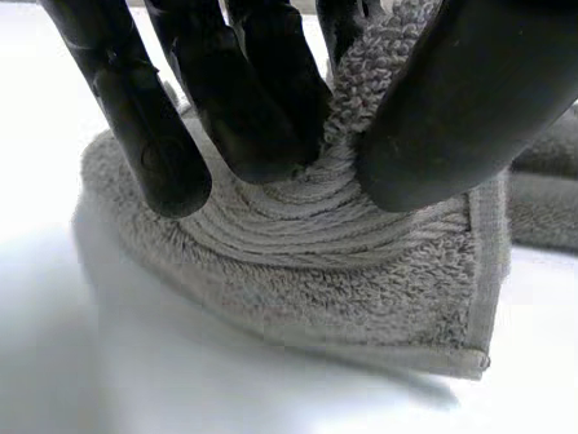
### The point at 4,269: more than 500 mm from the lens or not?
Nope

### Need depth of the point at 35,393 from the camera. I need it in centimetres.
17.6

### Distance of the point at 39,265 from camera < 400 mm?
Yep

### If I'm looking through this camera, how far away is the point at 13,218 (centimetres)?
24.6

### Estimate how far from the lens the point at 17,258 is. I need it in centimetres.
22.3

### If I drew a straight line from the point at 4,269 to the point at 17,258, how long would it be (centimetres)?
0.7

